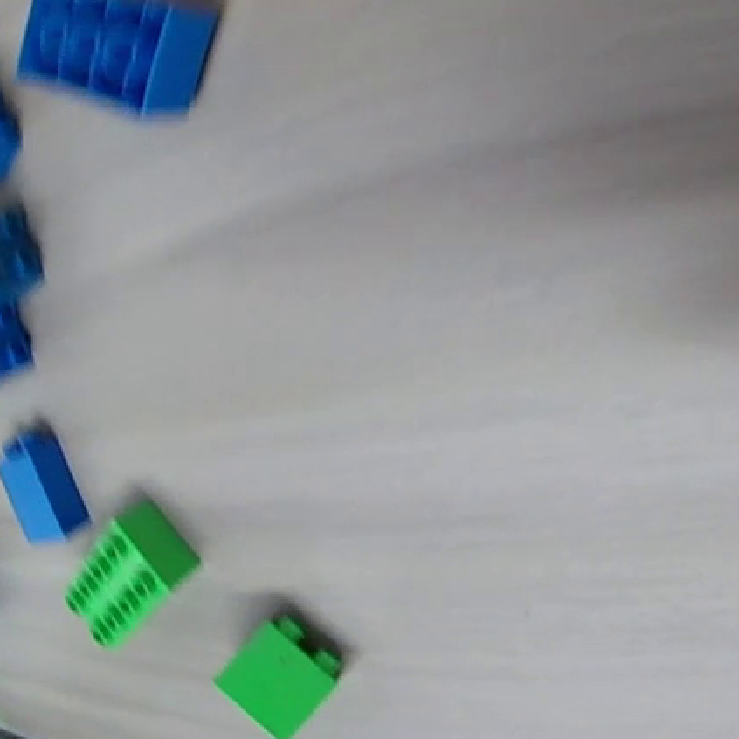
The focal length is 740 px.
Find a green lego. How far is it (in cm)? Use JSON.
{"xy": [278, 678], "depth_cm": 22.3}
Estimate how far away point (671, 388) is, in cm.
16.2
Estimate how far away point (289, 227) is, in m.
0.18
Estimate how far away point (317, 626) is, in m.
0.23
